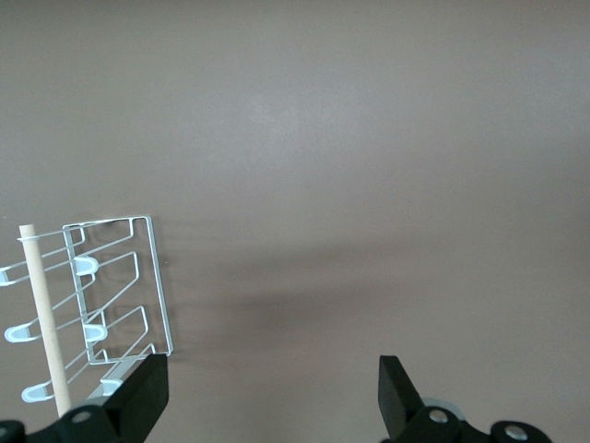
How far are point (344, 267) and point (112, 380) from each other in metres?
0.341

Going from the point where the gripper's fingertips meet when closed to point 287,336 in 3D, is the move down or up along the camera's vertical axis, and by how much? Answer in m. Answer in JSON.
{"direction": "down", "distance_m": 0.114}

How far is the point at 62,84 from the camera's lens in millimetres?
512

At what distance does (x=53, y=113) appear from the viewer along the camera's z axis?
518mm

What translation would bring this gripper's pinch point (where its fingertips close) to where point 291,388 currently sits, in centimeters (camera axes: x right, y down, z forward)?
(0.0, 20.3, 41.7)

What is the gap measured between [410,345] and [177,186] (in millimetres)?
441

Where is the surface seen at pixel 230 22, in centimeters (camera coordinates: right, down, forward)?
(-9.4, -28.6, 50.0)

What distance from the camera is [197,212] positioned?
1.769 ft

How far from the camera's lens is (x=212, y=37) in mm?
503

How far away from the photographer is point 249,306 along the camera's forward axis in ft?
1.841

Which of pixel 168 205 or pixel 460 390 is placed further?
pixel 460 390

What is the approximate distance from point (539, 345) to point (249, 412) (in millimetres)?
485

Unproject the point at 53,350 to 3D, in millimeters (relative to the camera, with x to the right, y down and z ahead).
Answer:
(-272, 139, 394)

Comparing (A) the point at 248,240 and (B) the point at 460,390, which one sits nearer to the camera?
(A) the point at 248,240

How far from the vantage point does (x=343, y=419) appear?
590 mm

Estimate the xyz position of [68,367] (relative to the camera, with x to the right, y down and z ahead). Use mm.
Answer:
(-370, 230, 572)

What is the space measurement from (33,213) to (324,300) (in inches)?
18.31

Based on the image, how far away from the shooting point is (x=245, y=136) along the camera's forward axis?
1.715 feet

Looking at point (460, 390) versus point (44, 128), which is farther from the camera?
point (460, 390)

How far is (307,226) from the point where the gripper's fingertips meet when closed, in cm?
38.4

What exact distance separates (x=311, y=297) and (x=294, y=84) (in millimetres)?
320

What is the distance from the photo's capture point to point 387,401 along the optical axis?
137mm

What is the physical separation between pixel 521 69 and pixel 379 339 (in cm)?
45.3

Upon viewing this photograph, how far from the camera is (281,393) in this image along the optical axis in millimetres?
583

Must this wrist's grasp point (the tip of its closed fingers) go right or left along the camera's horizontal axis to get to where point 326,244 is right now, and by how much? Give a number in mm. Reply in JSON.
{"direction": "right", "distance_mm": 54}
